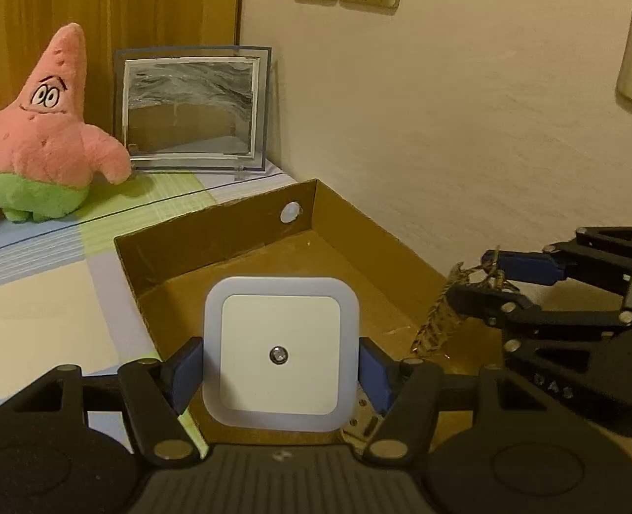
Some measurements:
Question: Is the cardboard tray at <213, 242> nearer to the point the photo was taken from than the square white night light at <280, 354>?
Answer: no

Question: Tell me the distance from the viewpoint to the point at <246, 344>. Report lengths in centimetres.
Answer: 13.9cm

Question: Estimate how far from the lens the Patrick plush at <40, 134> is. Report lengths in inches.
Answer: 11.9in

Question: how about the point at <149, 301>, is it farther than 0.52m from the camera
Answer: no

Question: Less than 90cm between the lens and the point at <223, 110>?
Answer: yes

